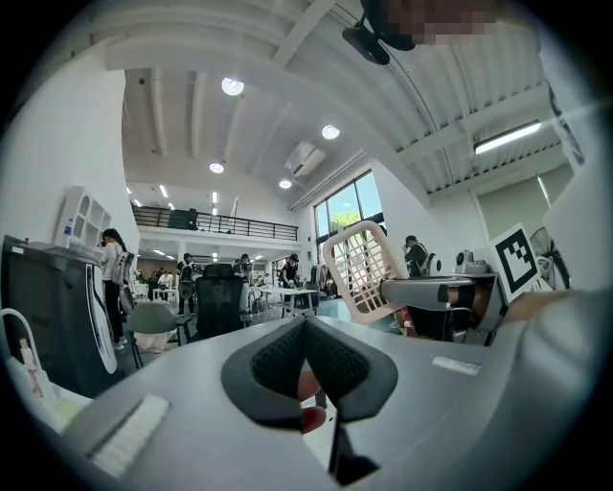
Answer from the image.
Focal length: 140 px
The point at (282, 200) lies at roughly 23 feet from the camera.
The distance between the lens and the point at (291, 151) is 16 feet.
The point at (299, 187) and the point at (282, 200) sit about 4 feet from each other.
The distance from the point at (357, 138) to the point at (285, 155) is 16 feet.
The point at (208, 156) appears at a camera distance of 16 feet.
